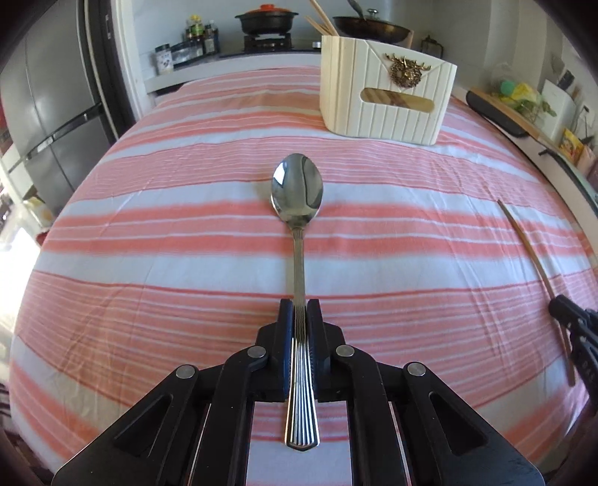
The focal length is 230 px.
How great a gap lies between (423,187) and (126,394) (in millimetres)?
288

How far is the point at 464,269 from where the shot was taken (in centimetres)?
14.0

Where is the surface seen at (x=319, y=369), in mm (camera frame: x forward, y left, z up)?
(70, -8, -41)

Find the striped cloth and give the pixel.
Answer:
(150, 262)

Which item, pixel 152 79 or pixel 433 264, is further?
pixel 152 79

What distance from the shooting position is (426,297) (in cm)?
12.8

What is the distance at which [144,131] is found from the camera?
0.296m

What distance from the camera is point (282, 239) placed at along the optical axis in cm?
15.7

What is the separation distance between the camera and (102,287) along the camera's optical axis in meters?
0.129

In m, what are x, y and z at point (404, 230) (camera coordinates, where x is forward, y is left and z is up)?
(0.162, -0.082, 0.013)

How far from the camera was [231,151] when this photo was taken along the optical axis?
0.227m

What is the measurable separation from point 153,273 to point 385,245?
16.4 cm

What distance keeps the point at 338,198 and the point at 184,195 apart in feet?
0.443

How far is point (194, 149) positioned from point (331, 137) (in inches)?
6.35

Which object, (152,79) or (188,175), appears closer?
(188,175)

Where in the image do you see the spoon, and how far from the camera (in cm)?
(298, 224), 16.1 cm

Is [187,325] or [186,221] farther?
[186,221]

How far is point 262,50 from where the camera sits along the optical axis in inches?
22.92

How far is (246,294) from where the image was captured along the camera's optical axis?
132mm
